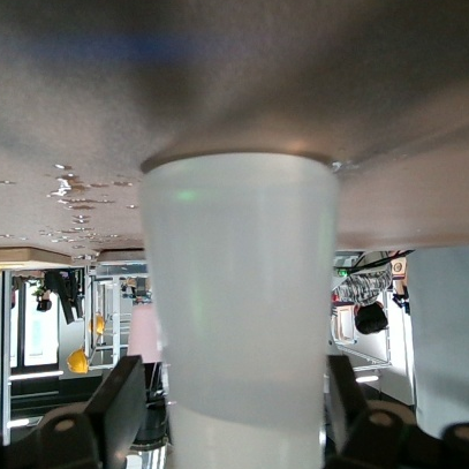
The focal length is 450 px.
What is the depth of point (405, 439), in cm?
10.5
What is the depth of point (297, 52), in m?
0.07
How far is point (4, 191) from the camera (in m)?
0.18
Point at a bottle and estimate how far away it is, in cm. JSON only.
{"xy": [240, 277], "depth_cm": 13.2}
